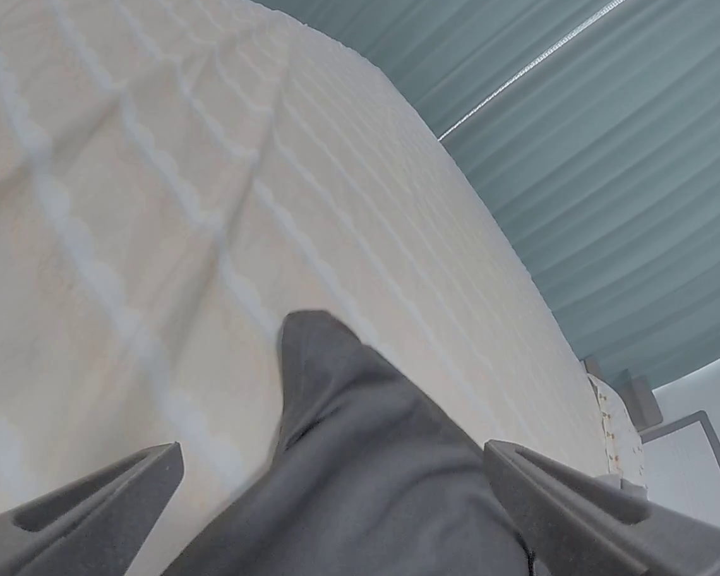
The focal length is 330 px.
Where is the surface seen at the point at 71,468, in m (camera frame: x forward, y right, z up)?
(0.084, -0.105, -0.068)

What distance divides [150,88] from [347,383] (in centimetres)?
25.9

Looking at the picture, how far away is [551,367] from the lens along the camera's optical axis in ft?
2.434

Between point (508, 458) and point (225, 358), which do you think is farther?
point (225, 358)

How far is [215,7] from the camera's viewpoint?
35.2 centimetres

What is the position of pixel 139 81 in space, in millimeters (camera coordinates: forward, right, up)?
(191, -165, 159)

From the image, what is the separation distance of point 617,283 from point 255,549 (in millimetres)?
1753

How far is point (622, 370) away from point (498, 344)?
1.583 metres

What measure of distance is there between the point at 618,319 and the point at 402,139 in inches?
57.24

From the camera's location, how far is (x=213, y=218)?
7.47 inches

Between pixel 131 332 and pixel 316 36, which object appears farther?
pixel 316 36

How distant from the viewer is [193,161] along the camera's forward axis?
7.90 inches

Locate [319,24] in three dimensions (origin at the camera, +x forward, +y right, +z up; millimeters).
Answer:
(1368, -176, 1328)

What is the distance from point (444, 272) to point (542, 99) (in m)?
1.246

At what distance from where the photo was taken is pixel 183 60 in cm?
24.2

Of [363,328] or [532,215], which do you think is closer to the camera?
[363,328]

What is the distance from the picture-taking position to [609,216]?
124.1 cm

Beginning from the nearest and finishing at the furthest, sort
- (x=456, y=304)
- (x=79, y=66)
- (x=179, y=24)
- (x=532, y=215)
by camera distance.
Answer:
(x=79, y=66)
(x=179, y=24)
(x=456, y=304)
(x=532, y=215)

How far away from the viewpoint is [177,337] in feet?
0.468

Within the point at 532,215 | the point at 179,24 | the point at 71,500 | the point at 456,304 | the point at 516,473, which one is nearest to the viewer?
the point at 71,500

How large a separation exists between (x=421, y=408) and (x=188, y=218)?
209mm

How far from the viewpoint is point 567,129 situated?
118.5 cm

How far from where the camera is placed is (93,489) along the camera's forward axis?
2.09 inches
